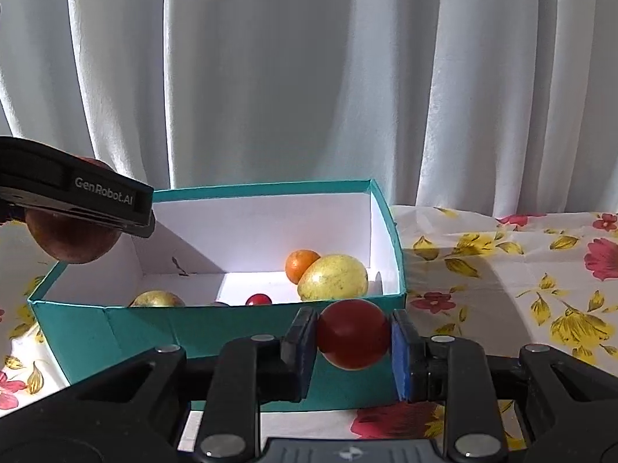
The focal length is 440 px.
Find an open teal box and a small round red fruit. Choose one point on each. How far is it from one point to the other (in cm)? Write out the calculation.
Open teal box: at (228, 324), depth ≈ 26.7 cm
Small round red fruit: at (352, 333), depth ≈ 12.7 cm
Offset across the image ≈ 8.6 cm
Depth offset = 26.7 − 12.7 = 14.0 cm
Straight-line distance = √(offset across the image² + depth offset²) = √(8.6² + 14.0²) = 16.4 cm
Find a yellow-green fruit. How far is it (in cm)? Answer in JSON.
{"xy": [333, 278], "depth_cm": 39.5}
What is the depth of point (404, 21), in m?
0.488
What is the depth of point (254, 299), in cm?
41.0
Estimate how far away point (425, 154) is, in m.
0.578
